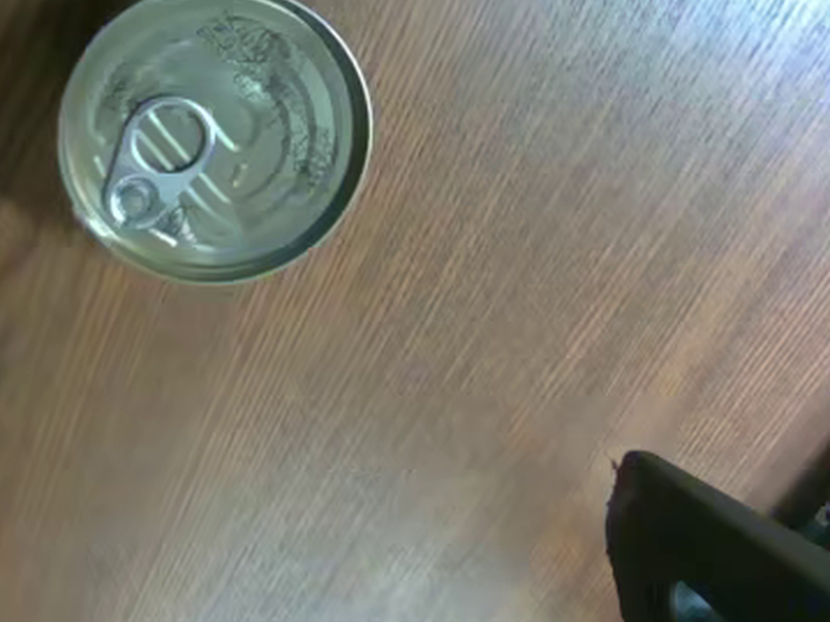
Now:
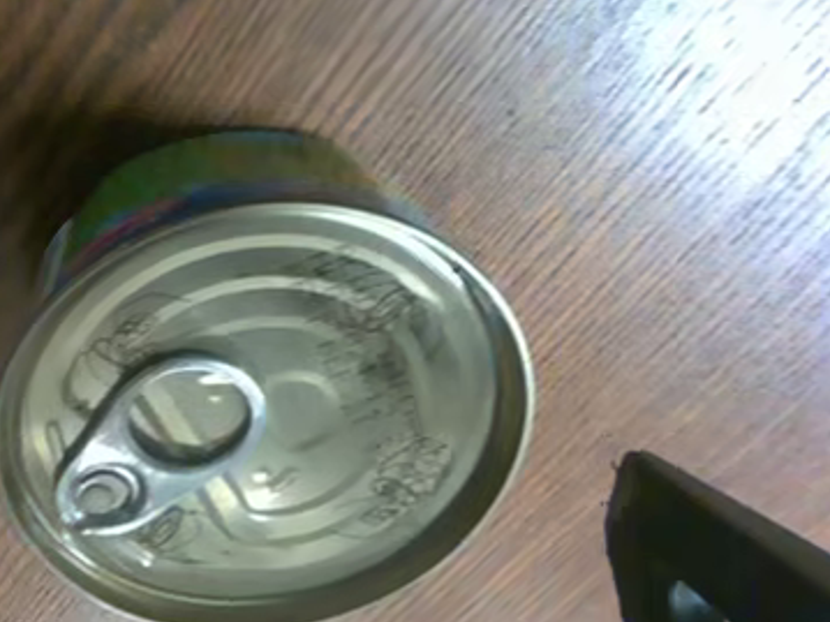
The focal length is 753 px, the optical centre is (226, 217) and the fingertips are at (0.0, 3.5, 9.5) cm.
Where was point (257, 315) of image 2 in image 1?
[191, 65]
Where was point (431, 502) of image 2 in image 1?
[333, 173]
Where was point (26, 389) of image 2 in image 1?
[73, 140]
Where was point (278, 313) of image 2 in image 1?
[203, 61]
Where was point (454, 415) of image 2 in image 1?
[327, 108]
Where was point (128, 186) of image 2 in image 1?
[107, 18]
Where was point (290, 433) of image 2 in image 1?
[234, 138]
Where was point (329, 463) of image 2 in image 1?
[263, 155]
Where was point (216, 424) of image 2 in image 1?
[188, 140]
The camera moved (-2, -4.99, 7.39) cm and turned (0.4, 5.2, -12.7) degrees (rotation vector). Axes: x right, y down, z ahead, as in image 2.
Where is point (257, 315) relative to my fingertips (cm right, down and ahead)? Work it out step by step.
Match in image 1: (191, 65)
Lens distortion: small
Without the rotation = (191, 65) rotated by (-0.4, -5.2, 12.7) degrees = (157, 58)
Parallax in y = 58 - 315 = -257 px
Pixels from centre = 58 - 217 = -159 px
Depth = (focal length × move down - pixels from centre × move ahead) / parallax = (753 × (-4.99) - (-159) × 7.39) / (-257) = (-3757.47 - (-1175.01)) / (-257) = -2582.46 / (-257) = 10.0 cm
Right of the camera = (x - centre x) × depth / focal length = (257 - 226) × 10.0 / 753 = 0.4 cm
Down from the camera = (y - centre y) × depth / focal length = (315 - 217) × 10.0 / 753 = 1.3 cm
Offset = (right, down, depth) - fingertips = (0.4, 1.3, 10.0) - (0.0, 3.5, 9.5) = (0.4, -2.2, 0.5) cm
Between the fingers? maybe
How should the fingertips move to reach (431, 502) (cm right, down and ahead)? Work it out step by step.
Match in image 1: (333, 173)
Lens distortion: small
Without the rotation = (333, 173) rotated by (-0.4, -5.2, 12.7) degrees = (271, 195)
Parallax in y = 195 - 502 = -307 px
Pixels from centre = 195 - 217 = -22 px
Depth = (focal length × move down - pixels from centre × move ahead) / parallax = (753 × (-4.99) - (-22) × 7.39) / (-307) = (-3757.47 - (-162.58)) / (-307) = -3594.89 / (-307) = 11.7 cm
Right of the camera = (x - centre x) × depth / focal length = (431 - 226) × 11.7 / 753 = 3.2 cm
Down from the camera = (y - centre y) × depth / focal length = (502 - 217) × 11.7 / 753 = 4.4 cm
Offset = (right, down, depth) - fingertips = (3.2, 4.4, 11.7) - (0.0, 3.5, 9.5) = (3.2, 0.9, 2.2) cm
Between the fingers? no
